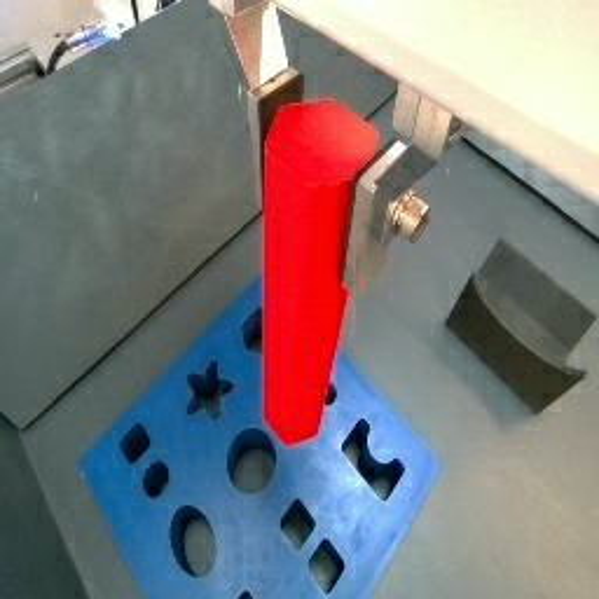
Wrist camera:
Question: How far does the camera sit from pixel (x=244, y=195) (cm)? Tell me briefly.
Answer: From the viewpoint of this photo, pixel (x=244, y=195) is 47.9 centimeters away.

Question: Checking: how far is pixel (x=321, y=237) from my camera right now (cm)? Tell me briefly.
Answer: The camera is separated from pixel (x=321, y=237) by 12.9 centimeters.

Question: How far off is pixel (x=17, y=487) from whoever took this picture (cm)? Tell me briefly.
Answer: Pixel (x=17, y=487) appears at a camera distance of 32.4 centimeters.

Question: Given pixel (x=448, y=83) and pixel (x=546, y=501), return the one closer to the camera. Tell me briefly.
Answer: Measured from the camera, the closer of pixel (x=448, y=83) and pixel (x=546, y=501) is pixel (x=448, y=83).

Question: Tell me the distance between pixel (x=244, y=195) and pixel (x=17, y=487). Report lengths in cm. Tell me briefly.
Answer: In the real scene, pixel (x=244, y=195) and pixel (x=17, y=487) are separated by 33.2 centimeters, point to point.

